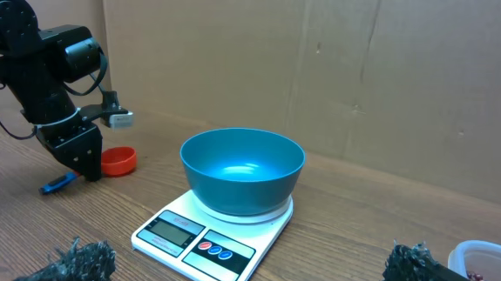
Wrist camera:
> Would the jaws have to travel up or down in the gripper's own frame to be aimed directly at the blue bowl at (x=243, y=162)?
It's down in the gripper's frame.
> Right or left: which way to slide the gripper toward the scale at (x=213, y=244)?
For the scale at (x=213, y=244), it's left.
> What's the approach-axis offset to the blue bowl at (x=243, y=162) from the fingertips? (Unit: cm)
I'd say 34.3 cm.
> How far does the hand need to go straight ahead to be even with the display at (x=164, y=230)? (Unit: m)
I'd say 0.208 m.
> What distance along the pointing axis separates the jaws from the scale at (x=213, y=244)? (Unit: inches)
About 7.4 in along the axis.
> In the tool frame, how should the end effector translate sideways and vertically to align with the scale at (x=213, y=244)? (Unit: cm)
Go 4.7 cm left and 16.3 cm down.
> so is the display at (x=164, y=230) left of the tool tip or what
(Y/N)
Y
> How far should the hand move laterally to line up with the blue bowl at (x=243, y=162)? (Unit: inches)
Approximately 0.6 in left.
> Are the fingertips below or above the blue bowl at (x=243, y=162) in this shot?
The fingertips appear below the blue bowl at (x=243, y=162) in the shot.
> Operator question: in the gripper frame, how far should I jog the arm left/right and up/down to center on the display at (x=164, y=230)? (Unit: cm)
Go 11.1 cm left and 15.9 cm down.
